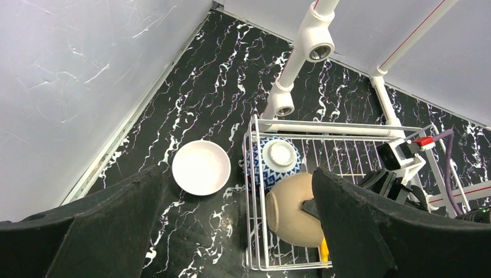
Q: Please say if the blue-white patterned bowl at (280,156) is on the left or right of the tool.
A: It's right for the blue-white patterned bowl at (280,156).
Q: How far do I shift left or right to line up with the white bowl at (201,161)?
A: 8cm left, roughly.
Q: Suppose you drive the end effector forward by 50cm. Would you still come up short of the white bowl at (201,161)?
A: no
Q: How far forward, along the gripper's axis, is the blue-white patterned bowl at (280,156) from the tips of the jaws?
A: About 20cm, forward only.
